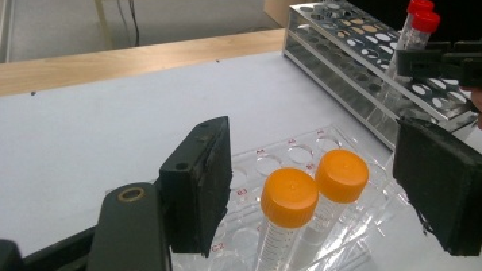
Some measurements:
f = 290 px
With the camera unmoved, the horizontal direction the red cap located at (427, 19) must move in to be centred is left.
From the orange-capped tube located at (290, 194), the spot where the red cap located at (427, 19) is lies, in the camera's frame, 120 mm right, 120 mm up and 143 mm forward.
